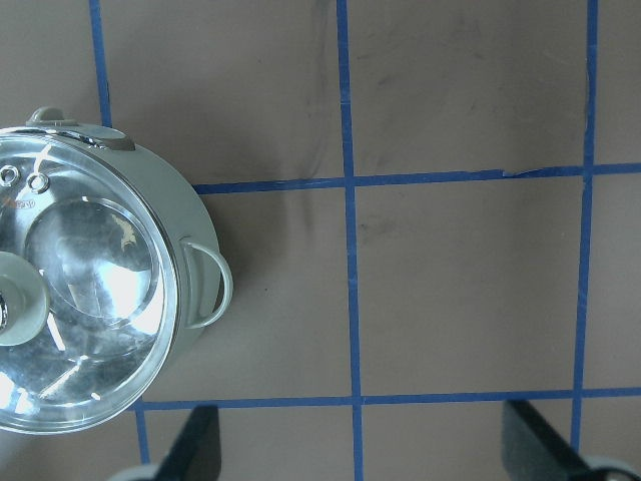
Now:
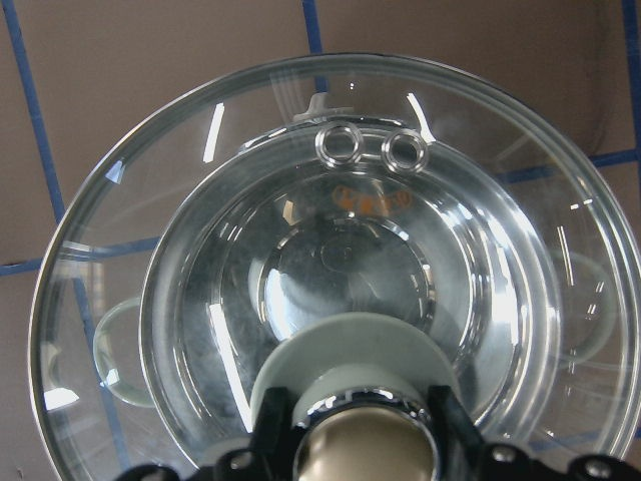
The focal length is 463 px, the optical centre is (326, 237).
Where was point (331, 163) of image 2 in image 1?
out of view
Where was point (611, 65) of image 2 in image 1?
[328, 110]
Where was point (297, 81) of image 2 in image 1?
out of view
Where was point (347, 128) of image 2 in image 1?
out of view
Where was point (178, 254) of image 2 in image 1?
out of view
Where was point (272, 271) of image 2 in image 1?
out of view
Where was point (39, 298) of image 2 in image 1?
out of view
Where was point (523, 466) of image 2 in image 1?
on the gripper
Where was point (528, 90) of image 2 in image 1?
[263, 121]
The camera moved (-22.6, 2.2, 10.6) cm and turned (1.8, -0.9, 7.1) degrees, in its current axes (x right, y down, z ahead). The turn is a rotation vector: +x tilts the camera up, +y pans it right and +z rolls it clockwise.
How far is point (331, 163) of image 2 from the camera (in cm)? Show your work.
Match in image 1: out of view, so can't triangulate
Depth: about 20.6 cm
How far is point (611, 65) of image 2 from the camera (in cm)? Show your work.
Match in image 1: (328, 110)
Lens distortion: small
Corrected for the turn = (328, 110) rotated by (-1.8, 0.9, -7.1) degrees = (321, 126)
Disparity in x = 321 - 611 = -290 px
Pixels from centre = 321 - 326 = -5 px
Depth = (focal length * move right - pixels from centre * move ahead) / disparity = (463 * (-22.6) - (-5) * 10.6) / (-290) = (-10463.8 - (-53)) / (-290) = -10410.8 / (-290) = 35.9 cm
